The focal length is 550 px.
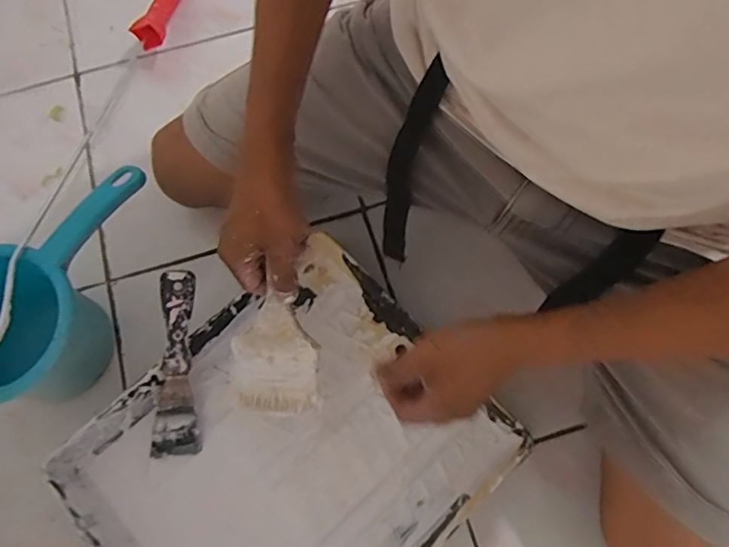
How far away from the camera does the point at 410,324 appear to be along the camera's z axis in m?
0.551

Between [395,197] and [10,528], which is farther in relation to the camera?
[10,528]

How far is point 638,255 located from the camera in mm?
371

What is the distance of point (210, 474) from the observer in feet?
1.771

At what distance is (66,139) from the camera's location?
69.3 centimetres

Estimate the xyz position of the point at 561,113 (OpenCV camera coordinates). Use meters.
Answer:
(0.101, -0.082, 0.283)

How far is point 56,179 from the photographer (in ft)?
2.224

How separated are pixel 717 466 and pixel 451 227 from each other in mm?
304

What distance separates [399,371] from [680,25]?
27.8 centimetres

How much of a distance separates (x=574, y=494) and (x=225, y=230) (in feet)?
1.389

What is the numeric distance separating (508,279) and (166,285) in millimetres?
329

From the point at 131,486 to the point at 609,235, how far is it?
476 millimetres

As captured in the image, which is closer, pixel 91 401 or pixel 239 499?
pixel 239 499

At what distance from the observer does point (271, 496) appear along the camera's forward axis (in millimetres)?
526

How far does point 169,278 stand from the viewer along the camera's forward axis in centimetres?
50.4

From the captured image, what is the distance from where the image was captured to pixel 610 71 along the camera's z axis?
247 mm

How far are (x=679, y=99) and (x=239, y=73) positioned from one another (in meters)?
0.417

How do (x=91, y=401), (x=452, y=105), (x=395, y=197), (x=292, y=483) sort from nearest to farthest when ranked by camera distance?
1. (x=452, y=105)
2. (x=395, y=197)
3. (x=292, y=483)
4. (x=91, y=401)

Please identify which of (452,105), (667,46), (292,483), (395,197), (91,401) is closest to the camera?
(667,46)

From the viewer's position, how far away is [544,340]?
36.5 centimetres

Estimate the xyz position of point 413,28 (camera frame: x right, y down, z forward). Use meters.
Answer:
(0.037, -0.185, 0.417)

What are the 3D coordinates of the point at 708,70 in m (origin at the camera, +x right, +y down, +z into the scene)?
(0.140, -0.082, 0.225)
